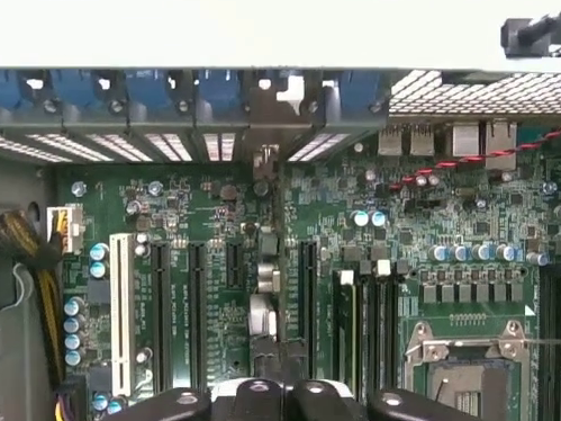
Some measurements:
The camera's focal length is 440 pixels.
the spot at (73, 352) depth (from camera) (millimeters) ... 231
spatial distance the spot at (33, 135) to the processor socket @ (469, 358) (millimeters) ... 254
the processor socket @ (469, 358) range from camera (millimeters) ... 263
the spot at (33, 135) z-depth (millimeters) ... 147
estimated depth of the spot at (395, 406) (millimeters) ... 100
